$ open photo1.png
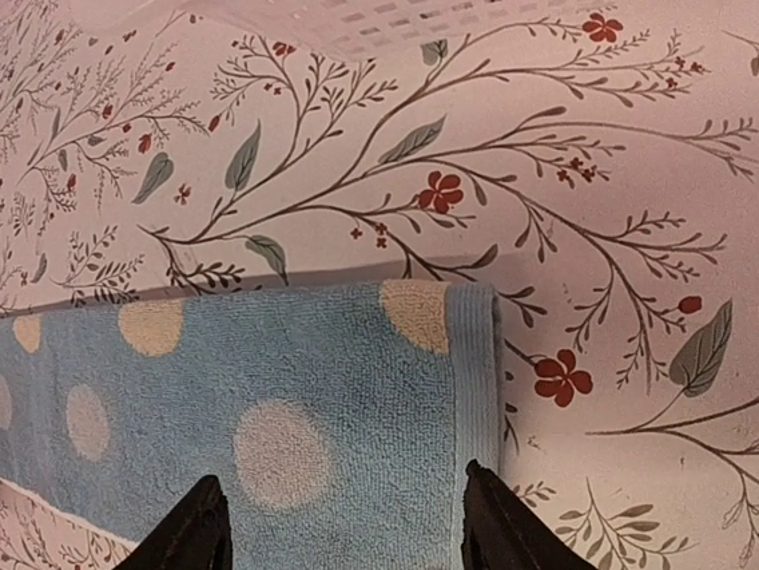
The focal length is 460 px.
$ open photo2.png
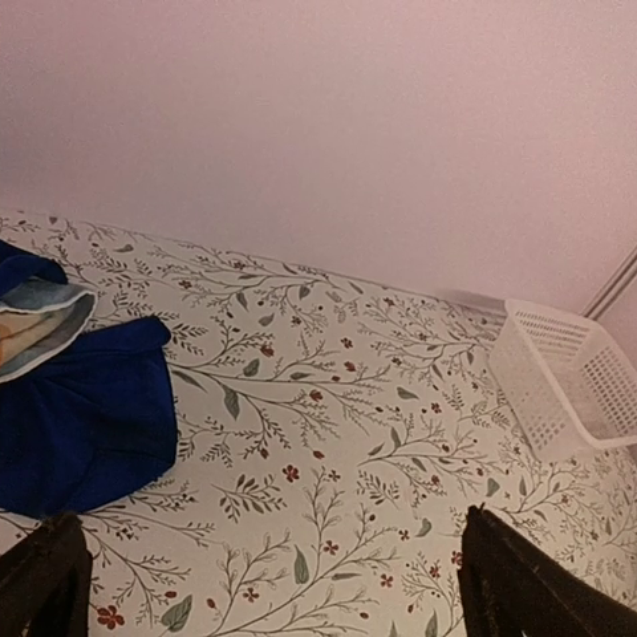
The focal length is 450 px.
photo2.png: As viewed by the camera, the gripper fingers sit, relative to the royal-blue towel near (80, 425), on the right.
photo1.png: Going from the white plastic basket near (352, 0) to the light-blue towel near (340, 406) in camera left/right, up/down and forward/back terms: 0 centimetres left, 12 centimetres down and 4 centimetres forward.
